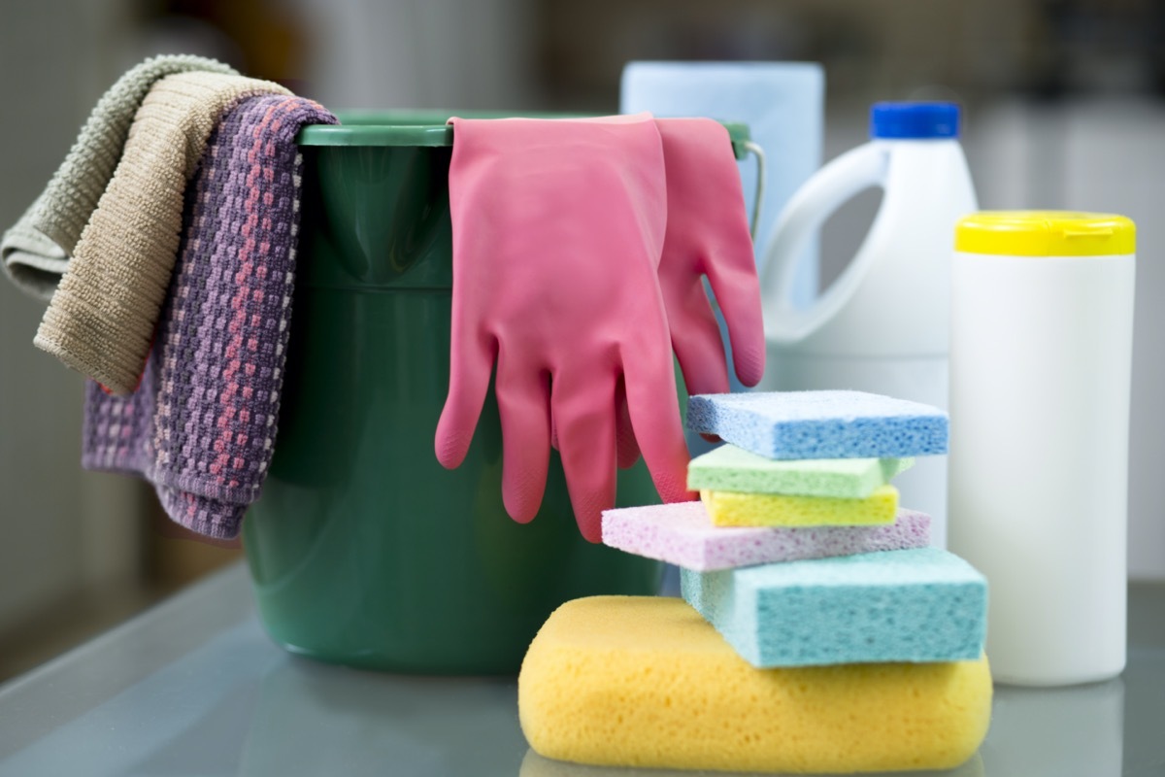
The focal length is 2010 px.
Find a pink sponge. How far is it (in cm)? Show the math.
Location: (751, 542)
Opposite edges: (602, 535), (928, 539)
Span in pixels = sqrt((928 - 602)^2 + (539 - 535)^2) = 326 px
True span ≈ 13.2 cm
Distance from the camera = focal length * true span / span in pixels = 2010 * 13.2 / 326 = 81.4 cm
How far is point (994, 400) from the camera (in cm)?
88.4
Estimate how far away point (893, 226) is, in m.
1.004
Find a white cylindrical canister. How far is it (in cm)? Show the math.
Location: (1043, 436)
Opposite edges: (1036, 212), (1049, 684)
Span in pixels = sqrt((1049 - 1036)^2 + (684 - 212)^2) = 472 px
True span ≈ 20.8 cm
Distance from the camera = focal length * true span / span in pixels = 2010 * 20.8 / 472 = 88.6 cm
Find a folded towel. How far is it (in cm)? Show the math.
Location: (216, 330)
Opposite edges: (170, 515), (275, 95)
Span in pixels = sqrt((275 - 170)^2 + (515 - 95)^2) = 433 px
True span ≈ 19.0 cm
Distance from the camera = focal length * true span / span in pixels = 2010 * 19.0 / 433 = 88.2 cm
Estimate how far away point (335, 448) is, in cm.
91.7
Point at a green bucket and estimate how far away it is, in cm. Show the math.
Location: (374, 439)
Opposite edges: (342, 118), (444, 672)
Span in pixels = sqrt((444 - 342)^2 + (672 - 118)^2) = 563 px
True span ≈ 25.7 cm
Distance from the camera = focal length * true span / span in pixels = 2010 * 25.7 / 563 = 91.8 cm
